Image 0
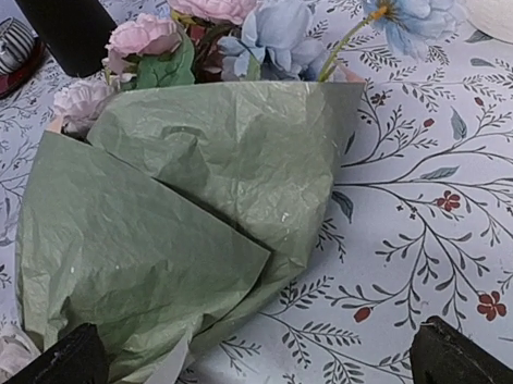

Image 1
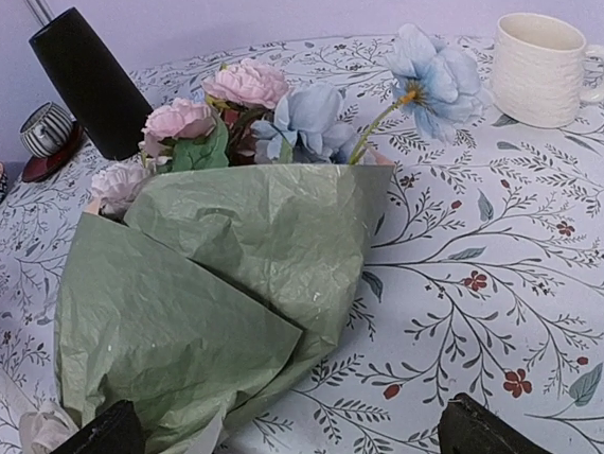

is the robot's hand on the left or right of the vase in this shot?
Right.
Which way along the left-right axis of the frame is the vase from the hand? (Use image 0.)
Left.
